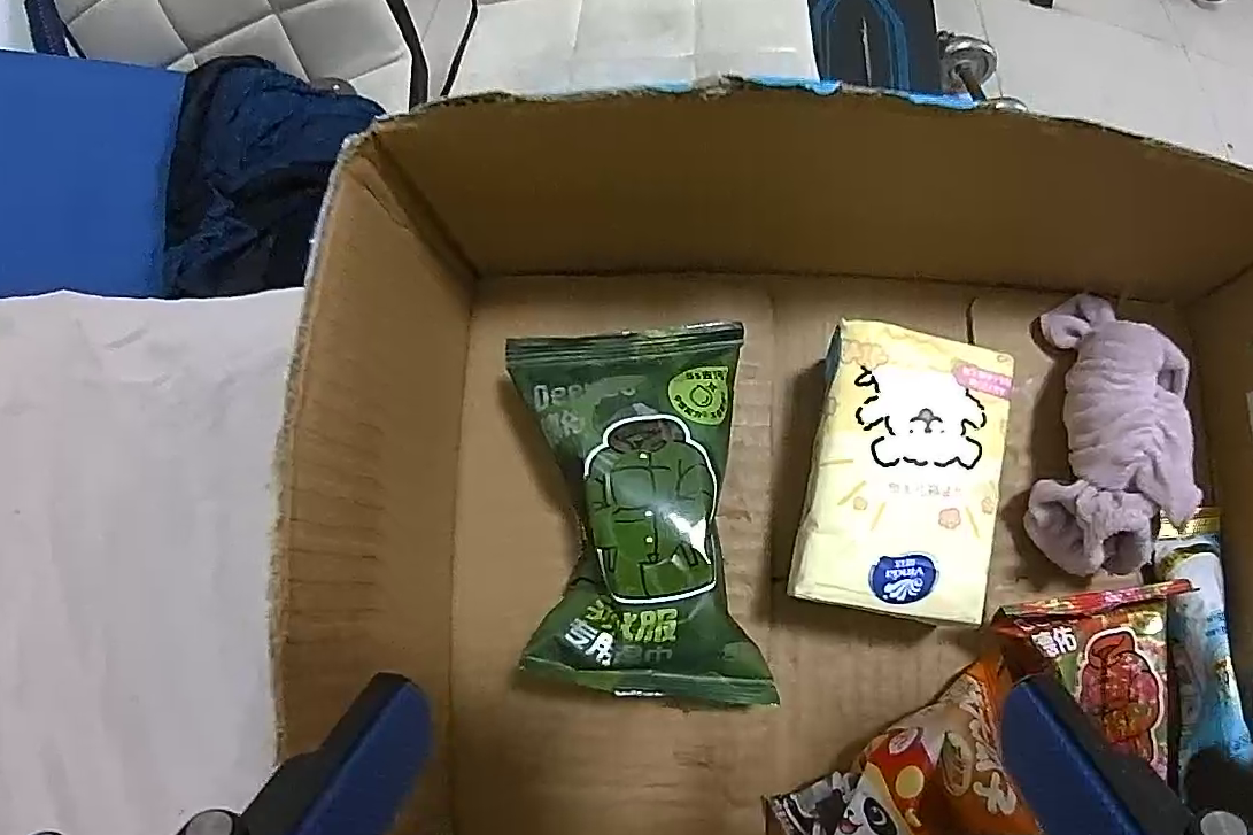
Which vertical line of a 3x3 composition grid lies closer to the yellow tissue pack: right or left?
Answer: right
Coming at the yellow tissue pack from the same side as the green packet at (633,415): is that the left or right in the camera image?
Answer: left
